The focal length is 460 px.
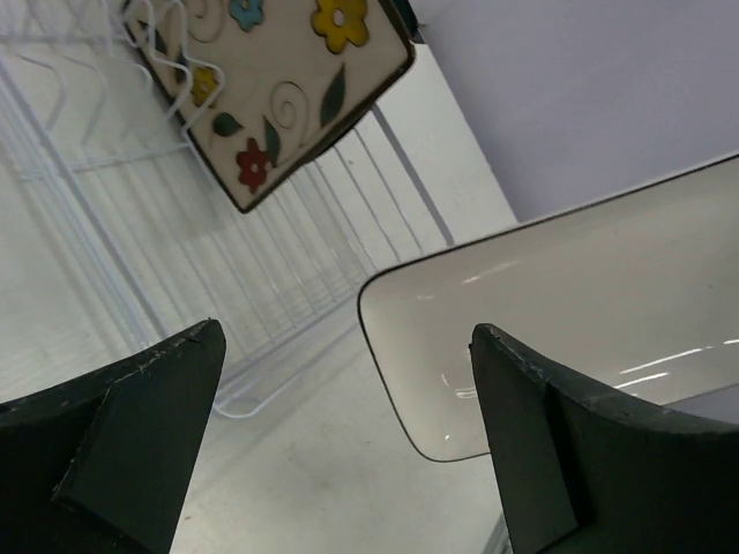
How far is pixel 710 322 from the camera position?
0.27 m

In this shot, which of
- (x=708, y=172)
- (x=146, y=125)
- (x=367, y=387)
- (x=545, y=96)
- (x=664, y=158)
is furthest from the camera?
(x=545, y=96)

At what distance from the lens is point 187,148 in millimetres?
417

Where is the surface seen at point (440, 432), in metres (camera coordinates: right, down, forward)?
(0.049, 0.092, 0.277)

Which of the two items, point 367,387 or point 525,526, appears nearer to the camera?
point 525,526

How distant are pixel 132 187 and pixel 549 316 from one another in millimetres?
331

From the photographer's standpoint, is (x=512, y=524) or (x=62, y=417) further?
(x=512, y=524)

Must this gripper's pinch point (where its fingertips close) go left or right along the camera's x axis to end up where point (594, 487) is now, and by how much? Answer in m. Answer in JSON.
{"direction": "right", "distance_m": 0.042}

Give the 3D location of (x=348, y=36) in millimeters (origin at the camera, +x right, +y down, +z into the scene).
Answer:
(-8, -164, 301)

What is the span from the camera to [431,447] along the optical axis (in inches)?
10.91

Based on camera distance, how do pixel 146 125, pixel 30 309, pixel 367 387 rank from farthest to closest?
pixel 367 387 → pixel 146 125 → pixel 30 309

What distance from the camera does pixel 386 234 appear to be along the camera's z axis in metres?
0.58

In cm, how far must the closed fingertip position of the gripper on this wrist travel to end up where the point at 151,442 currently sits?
6.6

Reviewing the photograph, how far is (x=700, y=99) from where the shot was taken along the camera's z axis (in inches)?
27.57

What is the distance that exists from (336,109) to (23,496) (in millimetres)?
302

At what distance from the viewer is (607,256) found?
0.815 ft

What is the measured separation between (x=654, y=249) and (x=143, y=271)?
1.150 ft

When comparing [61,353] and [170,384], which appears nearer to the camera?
[170,384]

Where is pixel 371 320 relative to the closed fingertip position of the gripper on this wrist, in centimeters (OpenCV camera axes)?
(1.1, 0.4, 9.8)

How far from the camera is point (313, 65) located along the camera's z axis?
324 millimetres

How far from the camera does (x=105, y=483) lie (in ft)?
0.28

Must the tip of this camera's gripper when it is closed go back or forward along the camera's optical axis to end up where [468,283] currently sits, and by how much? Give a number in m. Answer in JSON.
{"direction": "forward", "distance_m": 0.099}

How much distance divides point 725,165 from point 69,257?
1.344 feet

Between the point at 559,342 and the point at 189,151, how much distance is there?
35.1 cm

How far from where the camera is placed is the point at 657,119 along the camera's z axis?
737mm

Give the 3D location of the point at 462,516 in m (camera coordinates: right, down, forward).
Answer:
(0.117, 0.270, 0.517)

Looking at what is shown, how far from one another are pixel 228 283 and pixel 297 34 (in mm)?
210
